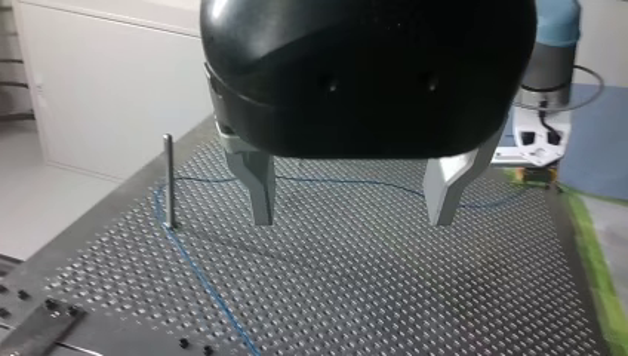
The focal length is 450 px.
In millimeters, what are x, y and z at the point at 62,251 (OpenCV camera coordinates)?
(-352, 82, 622)

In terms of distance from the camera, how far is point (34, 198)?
1768 mm

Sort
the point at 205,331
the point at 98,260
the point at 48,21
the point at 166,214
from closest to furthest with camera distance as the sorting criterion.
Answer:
the point at 205,331, the point at 98,260, the point at 166,214, the point at 48,21

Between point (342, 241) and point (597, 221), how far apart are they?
1.792 ft

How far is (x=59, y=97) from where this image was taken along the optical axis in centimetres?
178.5

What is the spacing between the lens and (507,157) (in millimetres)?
678

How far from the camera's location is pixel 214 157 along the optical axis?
899mm

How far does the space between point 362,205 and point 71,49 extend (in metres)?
1.408

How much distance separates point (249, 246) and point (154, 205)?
183 millimetres

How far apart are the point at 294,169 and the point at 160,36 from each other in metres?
0.955

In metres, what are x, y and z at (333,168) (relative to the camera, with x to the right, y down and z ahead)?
(0.031, -0.049, 0.929)

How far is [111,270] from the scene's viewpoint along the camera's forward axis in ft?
1.984

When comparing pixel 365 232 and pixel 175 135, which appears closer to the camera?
pixel 365 232

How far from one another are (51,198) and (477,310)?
5.655ft

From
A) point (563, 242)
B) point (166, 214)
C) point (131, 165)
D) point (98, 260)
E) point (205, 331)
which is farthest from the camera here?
point (131, 165)

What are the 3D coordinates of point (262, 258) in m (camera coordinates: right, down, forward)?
(-0.083, 0.099, 0.667)

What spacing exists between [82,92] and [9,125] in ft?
2.385

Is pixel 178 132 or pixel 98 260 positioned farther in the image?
pixel 178 132

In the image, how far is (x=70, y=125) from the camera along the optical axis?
1843 millimetres

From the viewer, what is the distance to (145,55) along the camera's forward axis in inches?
63.10

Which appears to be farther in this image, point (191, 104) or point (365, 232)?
point (191, 104)

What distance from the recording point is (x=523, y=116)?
2.197 ft

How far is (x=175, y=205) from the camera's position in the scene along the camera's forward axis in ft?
2.451
